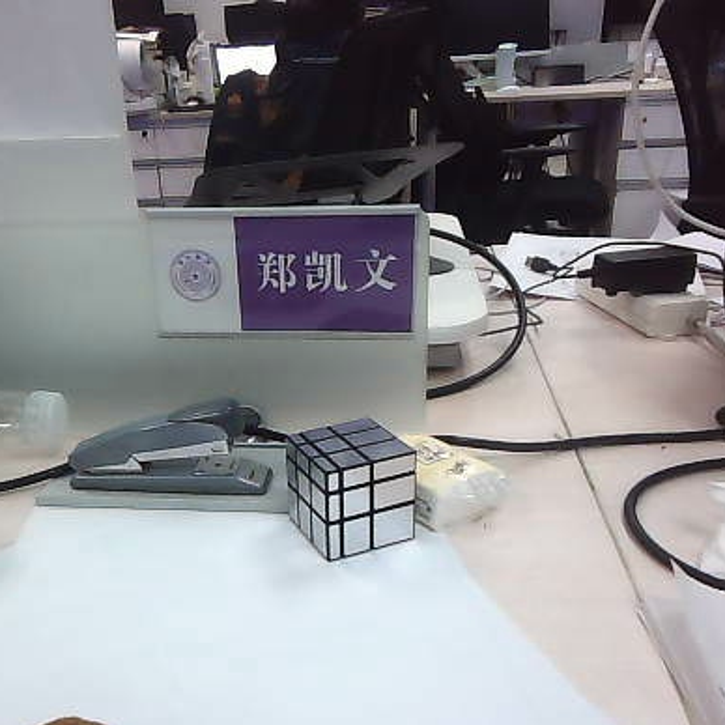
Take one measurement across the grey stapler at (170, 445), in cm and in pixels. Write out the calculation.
Actual size ≈ 5.2 cm
Edge pixels: (170, 415), (170, 492)
Size in pixels = 492 - 415 = 77 px
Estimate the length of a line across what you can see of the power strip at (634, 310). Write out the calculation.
Actual size ≈ 10.9 cm
Edge pixels: (595, 305), (704, 320)
Size in pixels = √((704 - 595)² + (320 - 305)²) = 110 px
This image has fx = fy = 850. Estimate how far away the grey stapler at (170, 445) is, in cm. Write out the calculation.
Depth = focal length × actual size / size in pixels = 850 × 5.2 / 77 = 57.4 cm
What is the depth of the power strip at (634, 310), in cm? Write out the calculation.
Depth = focal length × actual size / size in pixels = 850 × 10.9 / 110 = 84.2 cm
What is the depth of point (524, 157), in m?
3.50
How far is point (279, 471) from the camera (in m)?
0.58
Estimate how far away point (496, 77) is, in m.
3.75
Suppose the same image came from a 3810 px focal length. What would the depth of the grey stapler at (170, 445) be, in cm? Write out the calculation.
Depth = focal length × actual size / size in pixels = 3810 × 5.2 / 77 = 257.3 cm
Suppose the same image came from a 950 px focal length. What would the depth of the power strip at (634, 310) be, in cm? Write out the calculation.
Depth = focal length × actual size / size in pixels = 950 × 10.9 / 110 = 94.1 cm
